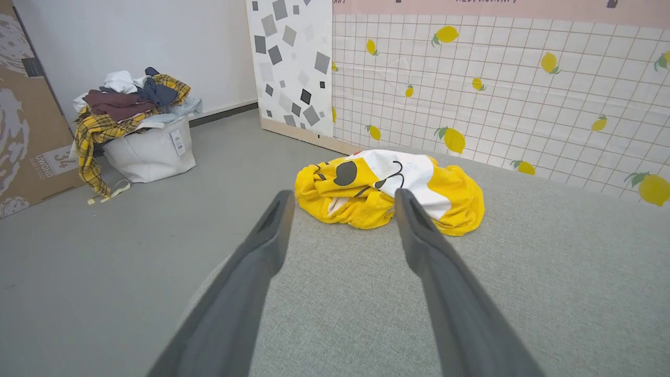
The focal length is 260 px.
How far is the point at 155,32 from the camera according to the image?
1.301 meters

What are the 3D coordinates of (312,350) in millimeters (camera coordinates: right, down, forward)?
(-19, 148, 216)

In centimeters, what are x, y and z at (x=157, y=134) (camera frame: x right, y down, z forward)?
(-71.3, -18.0, 101.2)

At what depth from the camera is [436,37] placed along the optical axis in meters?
0.861

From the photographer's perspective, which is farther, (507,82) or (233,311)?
(507,82)

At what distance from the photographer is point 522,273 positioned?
0.848 feet

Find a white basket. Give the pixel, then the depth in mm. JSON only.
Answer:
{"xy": [148, 151], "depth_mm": 1025}

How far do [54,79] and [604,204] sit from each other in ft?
5.977

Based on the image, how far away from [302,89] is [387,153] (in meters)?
1.065

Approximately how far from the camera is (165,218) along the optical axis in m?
0.907

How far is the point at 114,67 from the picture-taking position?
120.7 cm

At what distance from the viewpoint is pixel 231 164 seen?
1.246m

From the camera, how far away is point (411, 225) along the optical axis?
0.296ft

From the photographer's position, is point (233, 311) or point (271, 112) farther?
point (271, 112)

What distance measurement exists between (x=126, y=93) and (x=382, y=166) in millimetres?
1033

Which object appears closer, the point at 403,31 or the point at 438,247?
the point at 438,247

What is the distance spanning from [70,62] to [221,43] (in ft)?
2.575

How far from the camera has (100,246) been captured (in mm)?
790
